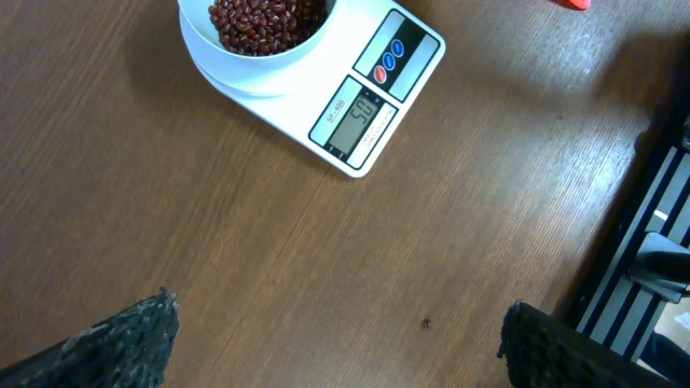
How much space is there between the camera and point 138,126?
0.329m

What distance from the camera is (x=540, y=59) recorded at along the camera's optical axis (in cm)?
33.6

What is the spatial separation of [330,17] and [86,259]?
0.999ft

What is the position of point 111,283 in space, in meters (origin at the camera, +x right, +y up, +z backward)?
(-0.217, -0.082, -0.321)

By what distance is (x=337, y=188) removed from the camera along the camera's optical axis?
0.327m

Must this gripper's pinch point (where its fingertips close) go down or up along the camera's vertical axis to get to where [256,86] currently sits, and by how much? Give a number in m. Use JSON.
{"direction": "up", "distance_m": 0.124}

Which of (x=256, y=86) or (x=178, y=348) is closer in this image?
(x=256, y=86)

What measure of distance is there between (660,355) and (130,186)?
50.9 cm

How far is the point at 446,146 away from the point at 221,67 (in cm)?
21.2

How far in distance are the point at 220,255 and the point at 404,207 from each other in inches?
6.95

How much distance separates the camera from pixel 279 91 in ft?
0.971

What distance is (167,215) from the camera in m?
0.325

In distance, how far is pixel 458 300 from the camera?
32.2cm

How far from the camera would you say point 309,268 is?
323mm

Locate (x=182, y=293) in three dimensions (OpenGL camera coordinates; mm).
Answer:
(-150, -91, -321)

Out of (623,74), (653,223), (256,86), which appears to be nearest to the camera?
(256,86)

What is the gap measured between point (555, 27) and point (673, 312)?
287mm

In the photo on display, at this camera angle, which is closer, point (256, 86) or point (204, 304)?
point (256, 86)

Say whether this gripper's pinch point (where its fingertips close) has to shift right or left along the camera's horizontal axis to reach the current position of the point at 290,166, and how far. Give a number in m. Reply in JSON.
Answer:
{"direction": "left", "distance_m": 0.051}

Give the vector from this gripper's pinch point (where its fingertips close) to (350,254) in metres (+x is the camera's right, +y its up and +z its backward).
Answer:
(0.006, -0.022, -0.229)

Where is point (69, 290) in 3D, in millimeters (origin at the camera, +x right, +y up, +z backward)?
(-255, -88, -320)

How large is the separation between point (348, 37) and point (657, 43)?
301 millimetres

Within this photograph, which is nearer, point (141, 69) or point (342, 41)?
point (342, 41)

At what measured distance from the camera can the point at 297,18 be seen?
0.279 m

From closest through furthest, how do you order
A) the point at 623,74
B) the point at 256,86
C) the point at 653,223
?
the point at 256,86, the point at 653,223, the point at 623,74

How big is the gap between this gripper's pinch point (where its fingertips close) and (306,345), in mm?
249

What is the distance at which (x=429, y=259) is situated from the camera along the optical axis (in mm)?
324
